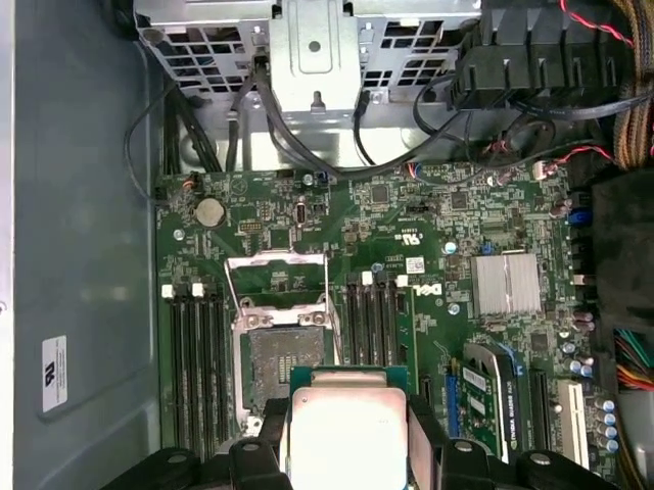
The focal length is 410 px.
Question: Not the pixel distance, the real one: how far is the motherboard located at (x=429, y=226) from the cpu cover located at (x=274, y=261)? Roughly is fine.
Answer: roughly 12 cm

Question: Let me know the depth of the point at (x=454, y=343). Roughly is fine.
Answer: roughly 29 cm

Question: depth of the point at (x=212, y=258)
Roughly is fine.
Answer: roughly 29 cm

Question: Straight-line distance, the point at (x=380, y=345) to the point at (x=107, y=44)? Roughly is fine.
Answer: roughly 26 cm

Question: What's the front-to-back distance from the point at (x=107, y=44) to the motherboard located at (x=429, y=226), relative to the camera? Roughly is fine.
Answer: roughly 6 cm

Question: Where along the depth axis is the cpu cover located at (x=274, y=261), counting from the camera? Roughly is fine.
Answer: roughly 29 cm

